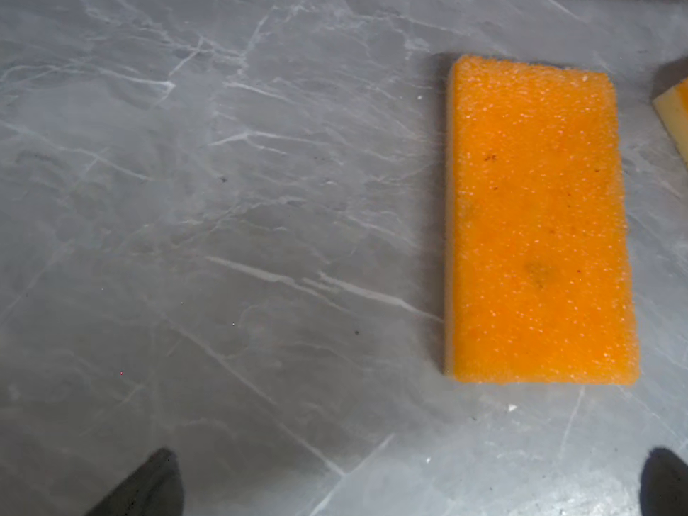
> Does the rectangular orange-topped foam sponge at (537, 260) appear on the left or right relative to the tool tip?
right
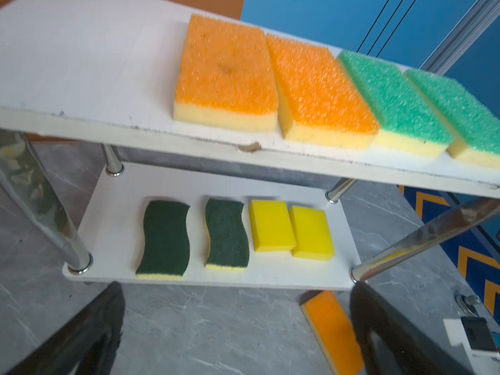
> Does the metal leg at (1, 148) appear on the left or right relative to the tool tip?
left
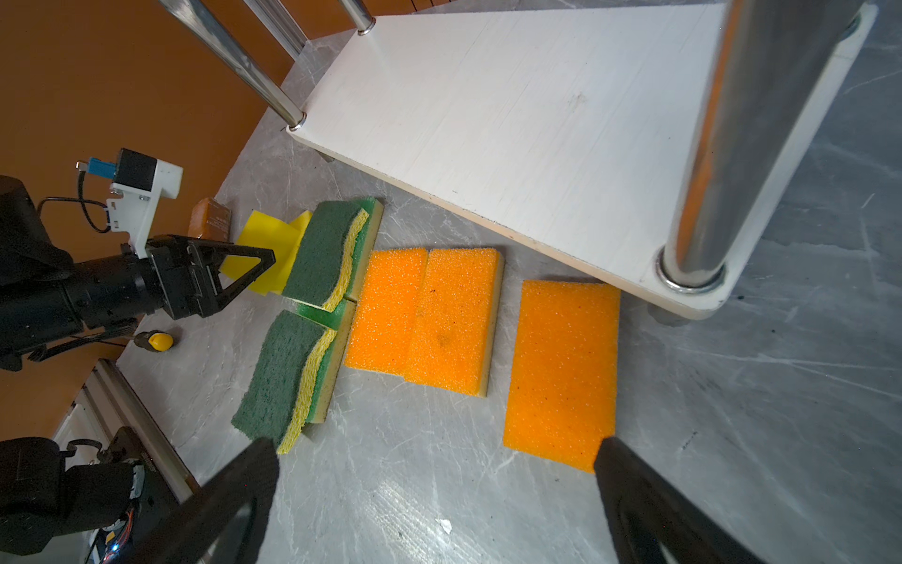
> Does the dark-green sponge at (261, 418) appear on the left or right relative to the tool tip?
left
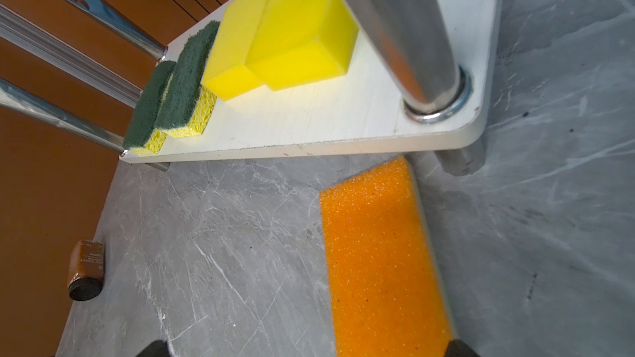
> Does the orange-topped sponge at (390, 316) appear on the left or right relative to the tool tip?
right
